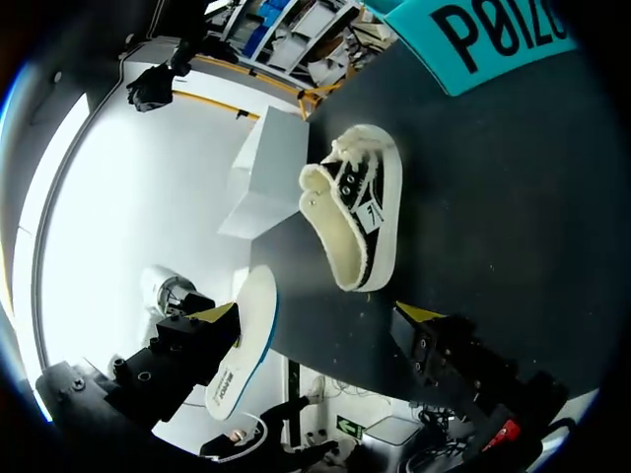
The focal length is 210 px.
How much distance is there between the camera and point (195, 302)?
0.922 ft

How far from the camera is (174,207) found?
4.231 feet

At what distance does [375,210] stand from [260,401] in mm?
1973

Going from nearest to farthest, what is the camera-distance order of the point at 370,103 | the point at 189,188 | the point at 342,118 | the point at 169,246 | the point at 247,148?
1. the point at 370,103
2. the point at 342,118
3. the point at 247,148
4. the point at 169,246
5. the point at 189,188

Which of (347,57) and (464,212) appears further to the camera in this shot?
(347,57)

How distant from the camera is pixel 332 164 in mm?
261

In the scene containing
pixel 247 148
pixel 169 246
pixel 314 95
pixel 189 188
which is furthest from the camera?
pixel 314 95

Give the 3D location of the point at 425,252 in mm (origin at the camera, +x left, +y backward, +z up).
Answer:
(-132, -224, -23)

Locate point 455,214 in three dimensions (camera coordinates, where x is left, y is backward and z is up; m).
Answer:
(-0.161, -0.198, 0.022)

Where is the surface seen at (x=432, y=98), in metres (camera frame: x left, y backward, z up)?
(-0.181, -0.233, 0.209)

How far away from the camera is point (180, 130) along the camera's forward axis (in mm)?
1359

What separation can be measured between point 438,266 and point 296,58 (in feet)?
7.593

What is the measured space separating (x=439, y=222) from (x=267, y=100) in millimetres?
2187

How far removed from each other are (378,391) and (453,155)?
0.332 metres

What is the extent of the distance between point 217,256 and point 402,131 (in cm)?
148.0

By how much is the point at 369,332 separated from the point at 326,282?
0.420ft

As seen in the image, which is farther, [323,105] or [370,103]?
[323,105]

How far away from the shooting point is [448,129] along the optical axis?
213 mm

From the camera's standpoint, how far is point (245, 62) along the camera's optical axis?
5.093 feet

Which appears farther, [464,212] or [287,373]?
[287,373]

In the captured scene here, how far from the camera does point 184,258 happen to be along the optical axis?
4.207ft

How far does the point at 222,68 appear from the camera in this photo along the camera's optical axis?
4.886ft

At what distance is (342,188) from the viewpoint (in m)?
0.231
